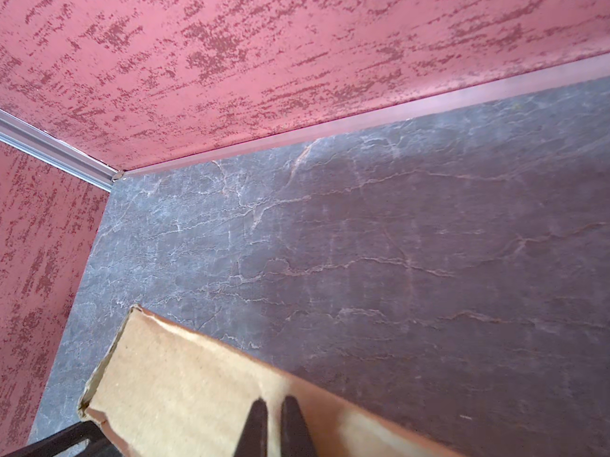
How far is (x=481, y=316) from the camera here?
218 millimetres

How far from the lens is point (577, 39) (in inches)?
9.64

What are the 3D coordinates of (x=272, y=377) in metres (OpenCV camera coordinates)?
(-0.011, 0.047, 0.104)

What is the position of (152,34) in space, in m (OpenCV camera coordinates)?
(-0.141, -0.166, 0.281)

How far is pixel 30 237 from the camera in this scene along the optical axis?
19.92 inches

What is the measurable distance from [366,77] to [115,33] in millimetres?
237

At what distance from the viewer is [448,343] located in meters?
0.221

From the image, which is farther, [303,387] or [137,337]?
[137,337]

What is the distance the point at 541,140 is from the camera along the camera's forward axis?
0.774 feet

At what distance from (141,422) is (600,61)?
0.338 metres

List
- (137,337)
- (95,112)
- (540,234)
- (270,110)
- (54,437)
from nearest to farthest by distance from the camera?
(137,337) → (54,437) → (540,234) → (270,110) → (95,112)

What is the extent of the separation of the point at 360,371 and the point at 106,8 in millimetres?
351

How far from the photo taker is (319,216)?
1.006 feet

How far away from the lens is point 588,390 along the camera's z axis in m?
0.184

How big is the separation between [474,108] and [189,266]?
0.327 m

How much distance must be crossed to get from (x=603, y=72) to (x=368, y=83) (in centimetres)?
15.7

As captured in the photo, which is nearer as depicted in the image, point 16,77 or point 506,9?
point 506,9

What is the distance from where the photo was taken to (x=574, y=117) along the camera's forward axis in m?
0.232

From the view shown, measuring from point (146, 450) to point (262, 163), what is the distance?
0.301 m

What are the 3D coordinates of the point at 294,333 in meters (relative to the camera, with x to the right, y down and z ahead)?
(-0.011, 0.088, 0.279)

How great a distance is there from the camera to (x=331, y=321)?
26.6 centimetres

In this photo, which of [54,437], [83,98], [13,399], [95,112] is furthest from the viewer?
[13,399]
